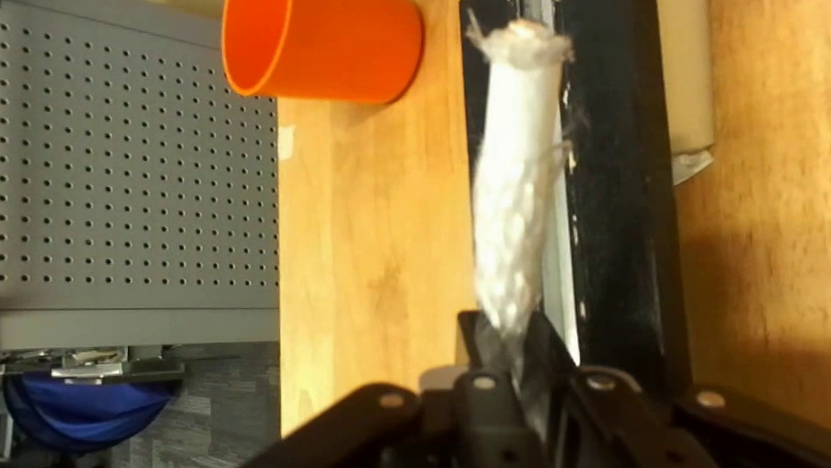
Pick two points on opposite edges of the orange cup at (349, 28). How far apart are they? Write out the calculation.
Actual size: about 10.4 cm
Edges: (223, 21), (422, 33)
Size in the image = sqrt((422 - 223)^2 + (33 - 21)^2) = 199 px
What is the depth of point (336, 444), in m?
0.11
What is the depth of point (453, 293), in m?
0.32
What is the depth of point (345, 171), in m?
0.40
